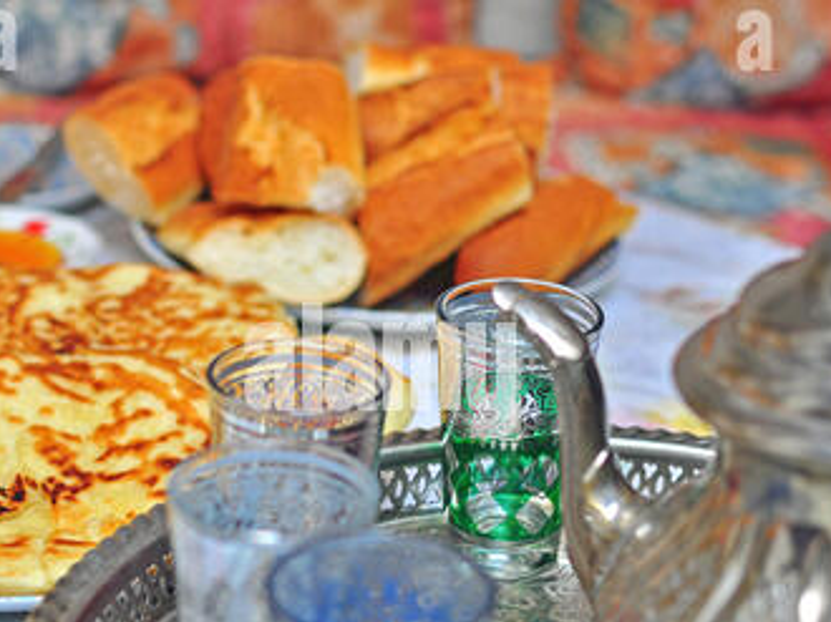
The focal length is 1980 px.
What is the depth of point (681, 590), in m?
0.55
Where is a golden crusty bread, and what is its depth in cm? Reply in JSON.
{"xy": [13, 464], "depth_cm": 74.1}
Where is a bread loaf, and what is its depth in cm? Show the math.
Position in the image: (270, 250)
Edges: (159, 230), (363, 268)
Size in the image = √((363 − 159)² + (268 − 230)²) = 208 px
Real size ≈ 10.7 cm
Depth = focal length × real size ÷ size in the image = 1980 × 10.7 ÷ 208 = 101.9 cm
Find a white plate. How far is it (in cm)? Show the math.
Position in the image: (406, 308)
Edges: (139, 248), (608, 288)
Size in the image = √((608 − 139)² + (288 − 248)²) = 471 px
Real size ≈ 24.1 cm
Depth = focal length × real size ÷ size in the image = 1980 × 24.1 ÷ 471 = 101.3 cm
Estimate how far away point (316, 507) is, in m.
0.56
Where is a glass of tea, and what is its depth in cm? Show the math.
Position in the image: (502, 426)
Edges: (497, 280), (507, 577)
Size in the image = √((507 − 497)² + (577 − 280)²) = 297 px
Real size ≈ 10.3 cm
Depth = focal length × real size ÷ size in the image = 1980 × 10.3 ÷ 297 = 68.7 cm
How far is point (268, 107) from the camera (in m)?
1.04
